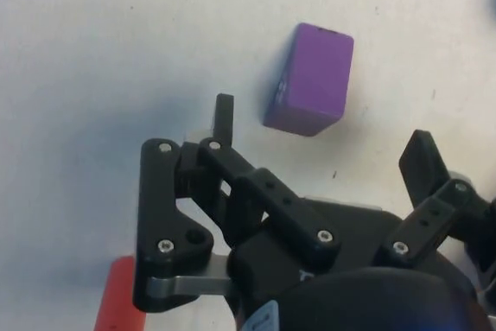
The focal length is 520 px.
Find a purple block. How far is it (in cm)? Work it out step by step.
Pixel: (308, 101)
Edges: (299, 134), (329, 30)
Size in the image = sqrt((329 - 299)**2 + (134 - 30)**2) = 108 px
Physical size ~ 5.5 cm
Distance = focal length * physical size / size in the image = 520 * 5.5 / 108 = 26.5 cm
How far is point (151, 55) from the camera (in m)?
0.259
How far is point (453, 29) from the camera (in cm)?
25.6
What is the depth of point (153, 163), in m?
0.171
